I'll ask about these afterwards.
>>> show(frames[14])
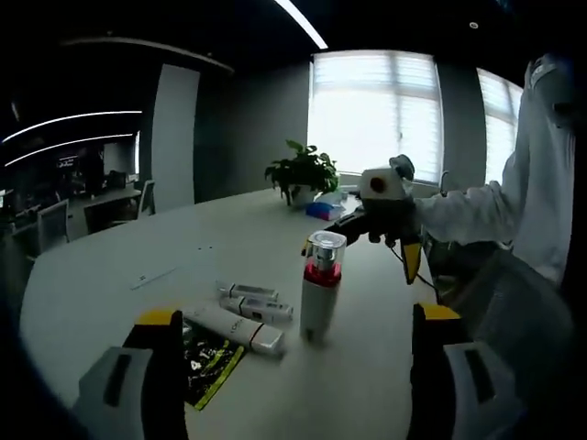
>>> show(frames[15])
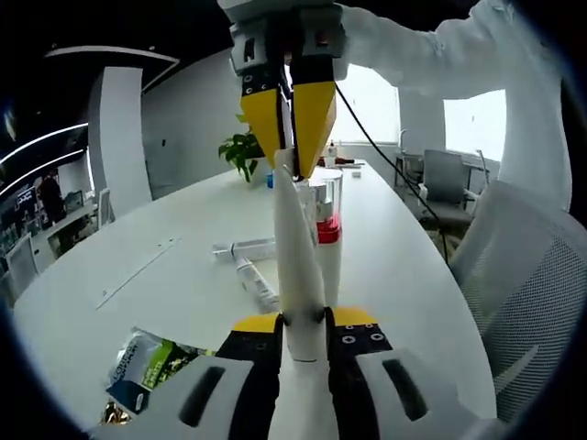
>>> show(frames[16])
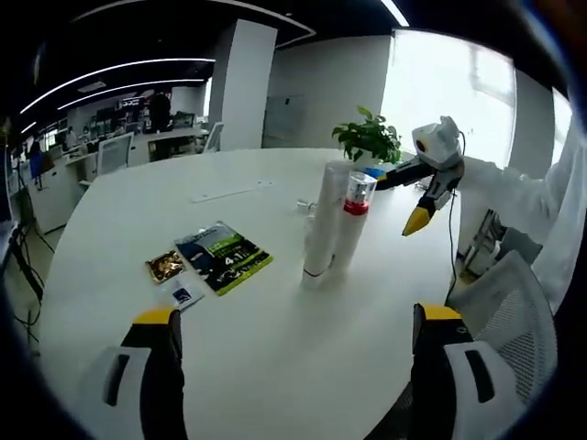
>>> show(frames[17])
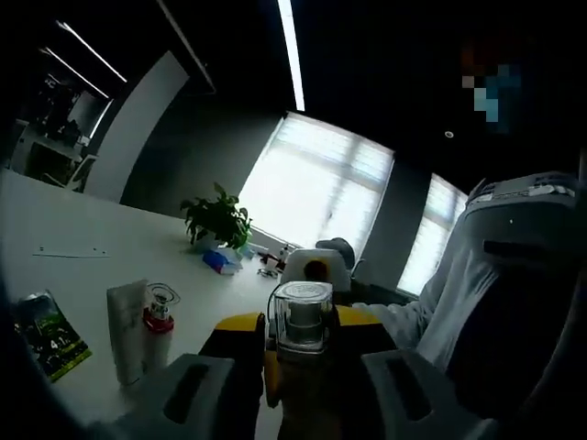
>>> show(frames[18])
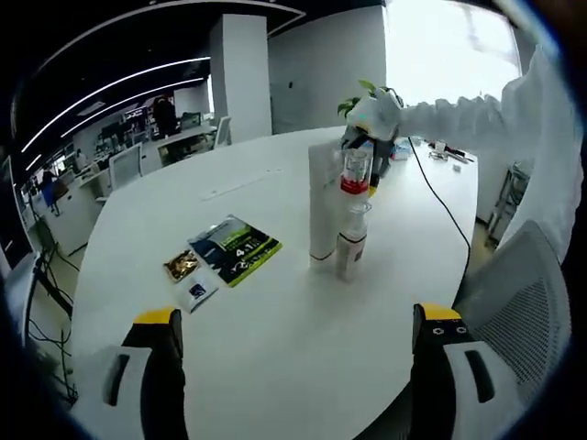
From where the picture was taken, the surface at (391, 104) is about 22.1 centimetres away.
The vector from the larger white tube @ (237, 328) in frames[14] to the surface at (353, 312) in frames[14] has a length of 20.0 centimetres.
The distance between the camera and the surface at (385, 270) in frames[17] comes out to 224.2 centimetres.
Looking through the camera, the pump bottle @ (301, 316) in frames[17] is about 8.8 centimetres away.
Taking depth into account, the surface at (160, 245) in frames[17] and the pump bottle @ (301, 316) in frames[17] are 83.5 centimetres apart.
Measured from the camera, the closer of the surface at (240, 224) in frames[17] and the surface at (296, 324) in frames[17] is the surface at (296, 324) in frames[17].
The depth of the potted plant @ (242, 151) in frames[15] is 86.1 centimetres.
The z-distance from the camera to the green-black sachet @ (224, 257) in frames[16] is 30.9 centimetres.
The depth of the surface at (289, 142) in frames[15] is 9.5 centimetres.
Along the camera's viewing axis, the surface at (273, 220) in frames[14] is 81.5 centimetres out.
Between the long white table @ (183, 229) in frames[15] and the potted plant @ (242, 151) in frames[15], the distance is 52.9 centimetres.
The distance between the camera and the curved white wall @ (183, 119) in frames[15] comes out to 232.5 centimetres.
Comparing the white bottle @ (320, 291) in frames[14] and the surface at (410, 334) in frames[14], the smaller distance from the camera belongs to the white bottle @ (320, 291) in frames[14].
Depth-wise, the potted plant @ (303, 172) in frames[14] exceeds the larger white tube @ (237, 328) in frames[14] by 74.4 centimetres.
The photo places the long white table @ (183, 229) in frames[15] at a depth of 47.0 centimetres.
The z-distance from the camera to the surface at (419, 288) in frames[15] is 22.7 centimetres.
